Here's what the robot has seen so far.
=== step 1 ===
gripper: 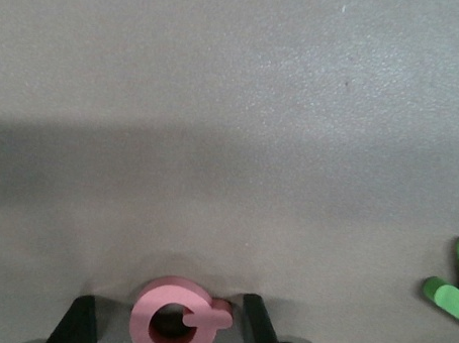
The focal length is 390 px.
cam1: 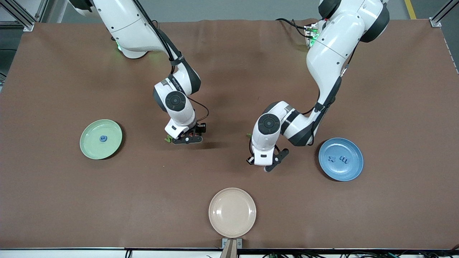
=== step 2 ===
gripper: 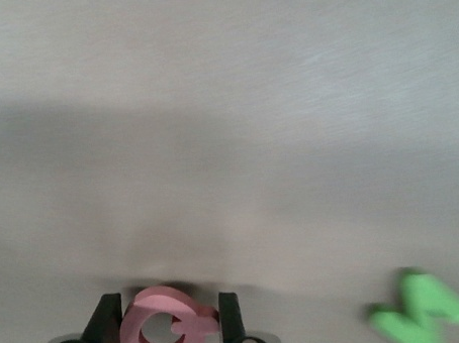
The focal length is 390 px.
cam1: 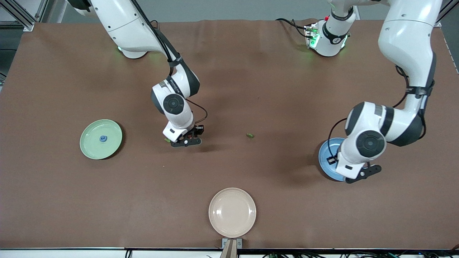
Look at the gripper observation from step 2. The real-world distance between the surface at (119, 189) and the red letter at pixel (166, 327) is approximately 0.06 m.
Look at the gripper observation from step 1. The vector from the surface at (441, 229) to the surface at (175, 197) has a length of 0.10 m.
